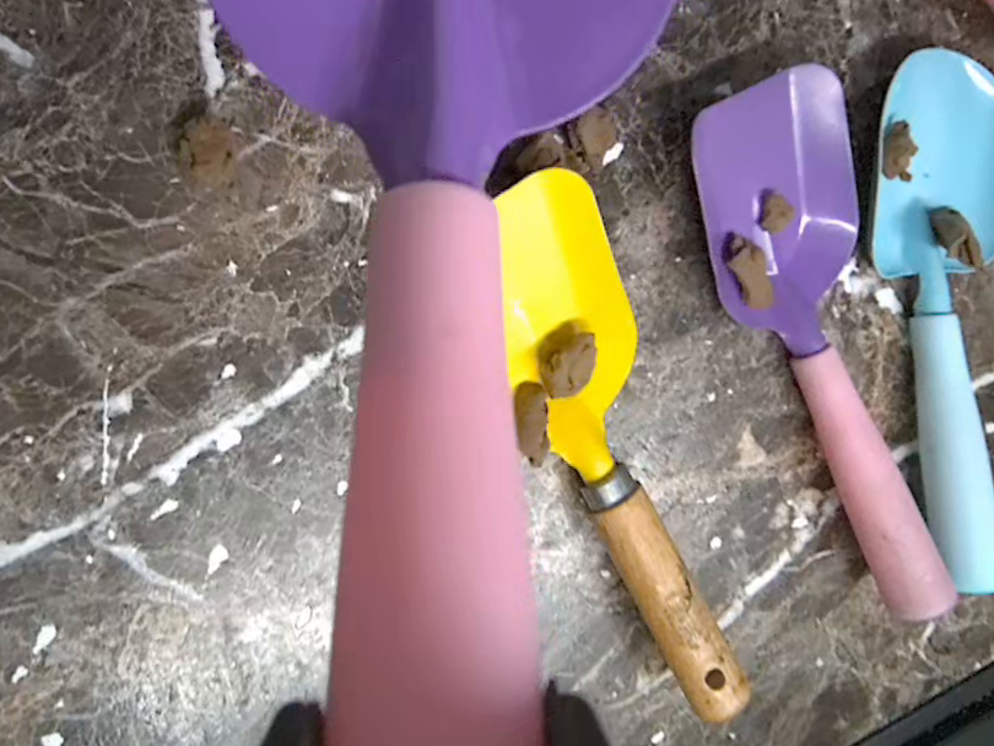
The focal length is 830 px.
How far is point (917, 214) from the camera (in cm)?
34.0
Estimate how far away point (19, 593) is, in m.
0.250
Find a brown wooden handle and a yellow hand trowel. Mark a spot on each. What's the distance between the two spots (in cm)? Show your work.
Brown wooden handle: at (693, 643), depth ≈ 28.5 cm
Yellow hand trowel: at (562, 291), depth ≈ 29.0 cm
Difference across the image ≈ 12.2 cm
Depth difference = 29.0 - 28.5 = 0.5 cm
Distance = sqrt(difference across the image^2 + depth difference^2) = sqrt(12.2^2 + 0.5^2) = 12.2 cm
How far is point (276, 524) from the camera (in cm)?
27.2
